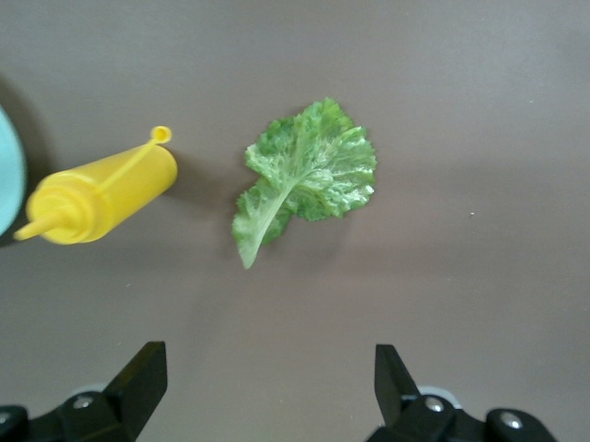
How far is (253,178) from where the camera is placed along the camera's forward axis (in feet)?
1.170

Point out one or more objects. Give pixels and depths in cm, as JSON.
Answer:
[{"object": "lettuce leaf", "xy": [304, 176], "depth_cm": 33.8}]

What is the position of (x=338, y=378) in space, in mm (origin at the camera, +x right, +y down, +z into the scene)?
(52, 195, 443)

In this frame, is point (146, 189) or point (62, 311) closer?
point (146, 189)

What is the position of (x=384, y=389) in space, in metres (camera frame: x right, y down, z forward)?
(0.032, 0.062, 0.130)

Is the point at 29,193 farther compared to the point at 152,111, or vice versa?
the point at 29,193

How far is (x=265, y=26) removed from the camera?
312 mm

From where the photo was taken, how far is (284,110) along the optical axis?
0.335 meters

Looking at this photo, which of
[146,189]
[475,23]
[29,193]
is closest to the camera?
[146,189]

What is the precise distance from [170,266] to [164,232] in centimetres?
4.0

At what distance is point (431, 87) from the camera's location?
33.1cm

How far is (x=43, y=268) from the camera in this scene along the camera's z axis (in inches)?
15.25

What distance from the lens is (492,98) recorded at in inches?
13.17

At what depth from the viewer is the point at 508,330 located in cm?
42.3

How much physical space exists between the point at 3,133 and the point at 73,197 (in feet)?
0.626

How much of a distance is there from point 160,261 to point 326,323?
19.9 centimetres

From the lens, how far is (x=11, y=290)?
39.6 cm

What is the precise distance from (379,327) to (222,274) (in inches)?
7.56
